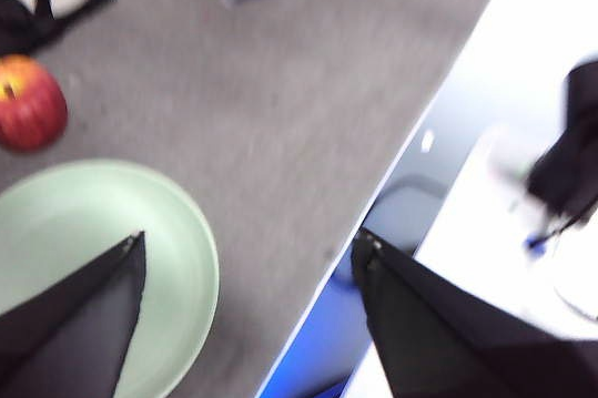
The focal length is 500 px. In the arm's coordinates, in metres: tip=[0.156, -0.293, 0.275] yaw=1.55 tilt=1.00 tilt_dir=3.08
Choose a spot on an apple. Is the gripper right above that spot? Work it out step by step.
Apple: at (19, 103)
Spot straight below the gripper: below the picture
Offset right in the picture ≈ -0.174 m
Offset up in the picture ≈ 0.212 m
Picture right, in the arm's axes = (cos(yaw), sin(yaw)) = (cos(1.55), sin(1.55)) = (0.021, 1.000)
Picture up, in the arm's axes = (-sin(yaw), cos(yaw)) = (-1.000, 0.021)
Move = offset right × picture right + offset up × picture up = -0.174 × (0.021, 1.000) + 0.212 × (-1.000, 0.021) = (-0.216, -0.170) m
Target = tip + move = (0.156, -0.293) + (-0.216, -0.170) = (-0.060, -0.463) m
Length of the move = √((-0.216)² + (-0.170)²) = 0.275 m
Lined up (within 0.02 m)? 0.275 ≥ 0.02, so no
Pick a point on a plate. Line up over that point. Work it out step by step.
Plate: at (54, 227)
Spot straight below the gripper: below the picture
Offset right in the picture ≈ -0.146 m
Offset up in the picture ≈ 0.136 m
Picture right, in the arm's axes = (cos(yaw), sin(yaw)) = (cos(1.55), sin(1.55)) = (0.021, 1.000)
Picture up, in the arm's axes = (-sin(yaw), cos(yaw)) = (-1.000, 0.021)
Move = offset right × picture right + offset up × picture up = -0.146 × (0.021, 1.000) + 0.136 × (-1.000, 0.021) = (-0.139, -0.143) m
Target = tip + move = (0.156, -0.293) + (-0.139, -0.143) = (0.017, -0.436) m
Length of the move = √((-0.139)² + (-0.143)²) = 0.199 m
Lined up before the move (within 0.02 m)? 0.199 ≥ 0.02, so no
